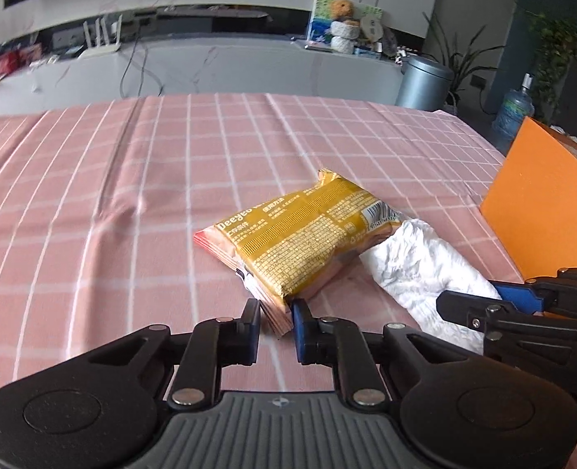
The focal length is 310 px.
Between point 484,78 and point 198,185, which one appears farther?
point 484,78

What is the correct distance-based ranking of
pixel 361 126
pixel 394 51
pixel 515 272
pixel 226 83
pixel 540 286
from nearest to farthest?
pixel 540 286
pixel 515 272
pixel 361 126
pixel 226 83
pixel 394 51

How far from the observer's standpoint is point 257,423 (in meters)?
0.053

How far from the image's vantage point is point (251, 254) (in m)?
0.155

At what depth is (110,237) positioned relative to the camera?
0.623 ft

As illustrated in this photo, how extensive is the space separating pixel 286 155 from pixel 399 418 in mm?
272

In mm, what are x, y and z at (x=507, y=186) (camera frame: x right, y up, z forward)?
(213, 47, 240)

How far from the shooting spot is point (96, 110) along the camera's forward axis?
338 millimetres

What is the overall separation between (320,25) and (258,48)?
0.434 metres

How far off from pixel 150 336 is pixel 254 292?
75mm

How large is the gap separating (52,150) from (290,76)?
1.261 m

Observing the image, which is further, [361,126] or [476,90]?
[476,90]

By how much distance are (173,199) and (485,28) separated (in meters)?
2.354

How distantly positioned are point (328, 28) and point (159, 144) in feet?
4.852

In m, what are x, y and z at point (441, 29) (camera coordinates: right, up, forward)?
(0.964, 1.278, 1.431)

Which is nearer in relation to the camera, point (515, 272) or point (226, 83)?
point (515, 272)

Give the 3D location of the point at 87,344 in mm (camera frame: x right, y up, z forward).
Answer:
(-110, -61, 134)

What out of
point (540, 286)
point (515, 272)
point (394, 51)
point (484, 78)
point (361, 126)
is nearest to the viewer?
point (540, 286)

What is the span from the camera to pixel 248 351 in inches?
3.80

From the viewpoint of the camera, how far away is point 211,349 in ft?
0.262

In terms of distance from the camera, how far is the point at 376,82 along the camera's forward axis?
4.619 ft

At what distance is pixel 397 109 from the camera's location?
0.464m

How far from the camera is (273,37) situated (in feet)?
4.409
